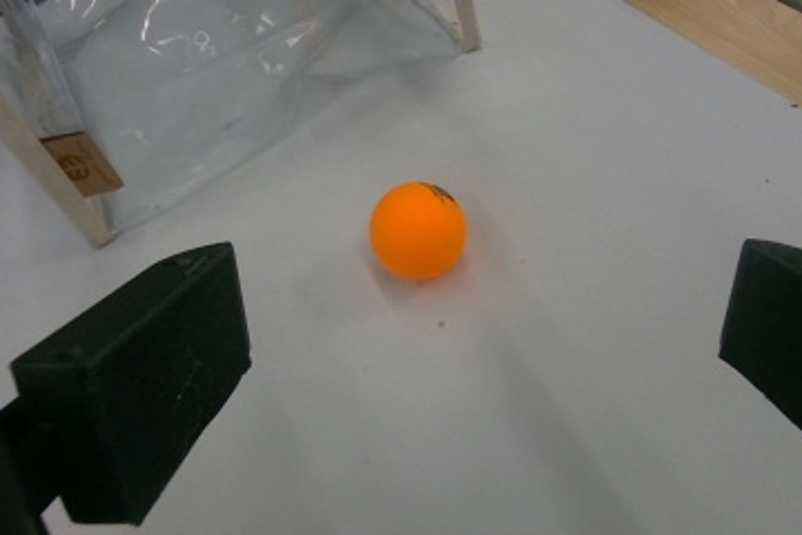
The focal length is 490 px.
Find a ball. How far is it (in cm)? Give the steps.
Location: (419, 230)
Edges: (418, 181), (418, 281)
Span in pixels = 281 - 181 = 100 px
Physical span ≈ 4.0 cm
Depth = focal length * physical span / span in pixels = 490 * 4.0 / 100 = 19.6 cm
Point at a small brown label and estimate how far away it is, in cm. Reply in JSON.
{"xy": [81, 166], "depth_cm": 21.1}
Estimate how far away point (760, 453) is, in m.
0.17
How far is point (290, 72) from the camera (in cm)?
29.6
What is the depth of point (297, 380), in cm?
19.5
